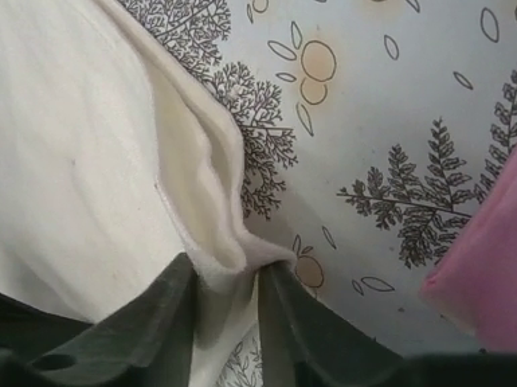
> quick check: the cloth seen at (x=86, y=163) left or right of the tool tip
left
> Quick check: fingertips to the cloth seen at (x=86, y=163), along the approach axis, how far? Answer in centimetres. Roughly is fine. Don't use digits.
seven centimetres
